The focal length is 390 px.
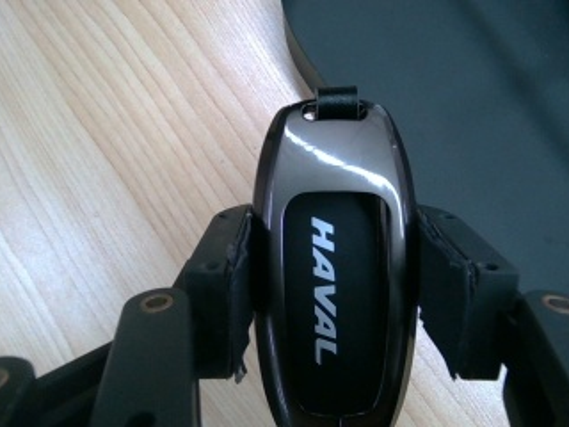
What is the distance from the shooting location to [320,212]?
0.09m

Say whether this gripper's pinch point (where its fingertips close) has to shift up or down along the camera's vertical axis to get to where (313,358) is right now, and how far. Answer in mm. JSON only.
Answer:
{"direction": "down", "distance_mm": 27}

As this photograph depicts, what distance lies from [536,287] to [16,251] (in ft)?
0.87

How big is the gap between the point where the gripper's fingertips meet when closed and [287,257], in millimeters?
27

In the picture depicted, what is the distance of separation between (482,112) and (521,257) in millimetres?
77

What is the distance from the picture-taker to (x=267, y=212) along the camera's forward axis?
0.09 metres

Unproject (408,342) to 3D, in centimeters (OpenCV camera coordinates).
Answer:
(2.9, 3.0, 8.9)

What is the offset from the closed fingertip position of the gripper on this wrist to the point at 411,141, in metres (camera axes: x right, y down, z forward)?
(0.053, -0.044, 0.087)

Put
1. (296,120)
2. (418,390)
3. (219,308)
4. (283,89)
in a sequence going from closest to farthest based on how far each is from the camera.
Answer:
(219,308)
(296,120)
(418,390)
(283,89)

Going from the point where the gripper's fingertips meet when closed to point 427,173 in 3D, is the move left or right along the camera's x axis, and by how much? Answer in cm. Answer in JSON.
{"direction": "right", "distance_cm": 6.1}

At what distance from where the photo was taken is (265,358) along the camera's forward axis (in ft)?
0.30

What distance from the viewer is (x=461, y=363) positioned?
0.07 meters

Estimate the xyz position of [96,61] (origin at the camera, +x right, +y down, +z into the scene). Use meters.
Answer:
(-0.102, -0.083, 0.214)

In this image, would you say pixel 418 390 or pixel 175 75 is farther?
pixel 175 75

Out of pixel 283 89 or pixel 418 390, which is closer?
pixel 418 390

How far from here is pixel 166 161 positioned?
206mm

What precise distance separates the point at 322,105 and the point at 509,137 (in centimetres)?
14.9

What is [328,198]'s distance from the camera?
0.290ft

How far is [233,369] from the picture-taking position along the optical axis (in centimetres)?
7.8

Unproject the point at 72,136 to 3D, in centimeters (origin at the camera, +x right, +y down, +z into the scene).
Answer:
(-11.4, -4.1, 21.0)

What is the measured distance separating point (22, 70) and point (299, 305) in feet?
0.72

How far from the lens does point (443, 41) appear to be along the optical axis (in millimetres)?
203

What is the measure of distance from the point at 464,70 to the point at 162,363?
20.8 centimetres

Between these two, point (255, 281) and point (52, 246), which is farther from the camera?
point (52, 246)

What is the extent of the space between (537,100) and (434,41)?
0.06 m

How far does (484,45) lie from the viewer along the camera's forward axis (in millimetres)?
201

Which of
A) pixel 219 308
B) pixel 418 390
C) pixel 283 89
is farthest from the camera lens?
pixel 283 89
